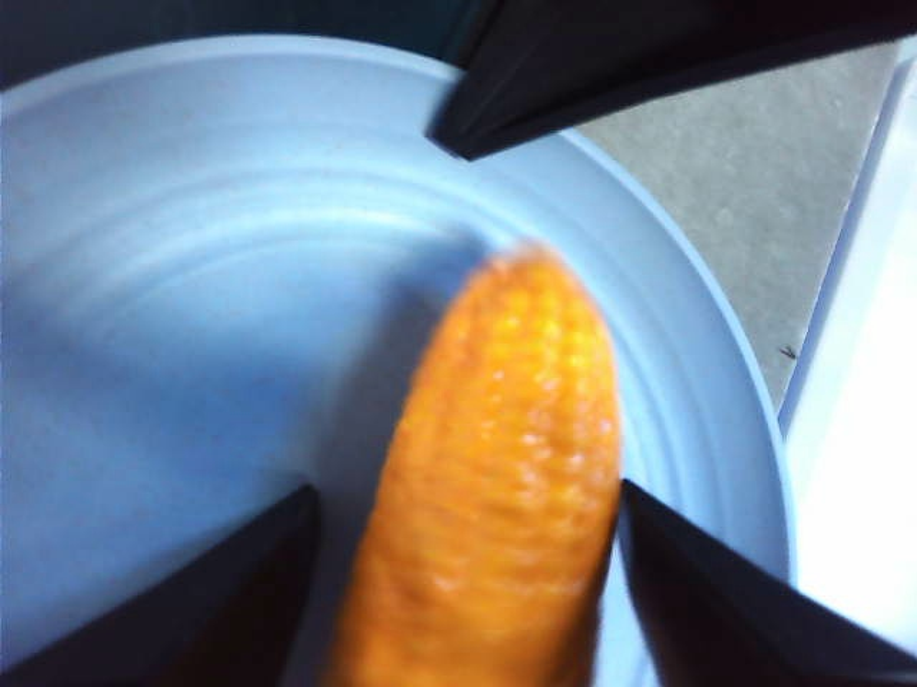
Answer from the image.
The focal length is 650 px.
**Cutting the print down the middle and keeping only the left piece, would you still have most of the plate @ (174, 286)?**
yes

**Would lifting the plate @ (174, 286) straight up in the picture leave it on the right side of the image?**
no

